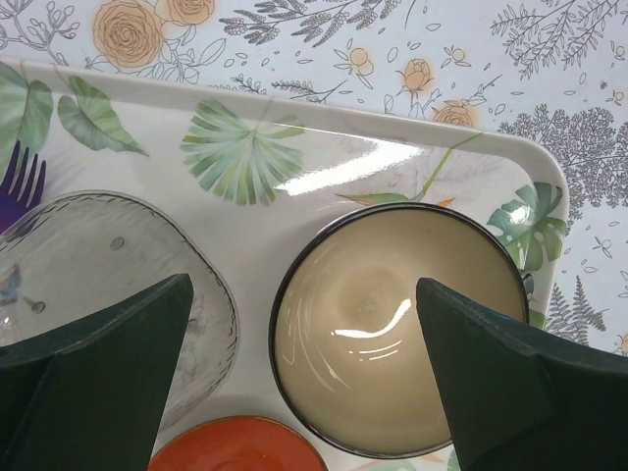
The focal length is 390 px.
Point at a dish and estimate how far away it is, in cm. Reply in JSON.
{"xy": [351, 368], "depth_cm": 22.6}
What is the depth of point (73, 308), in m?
0.232
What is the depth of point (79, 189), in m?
0.224
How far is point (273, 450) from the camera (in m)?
0.241
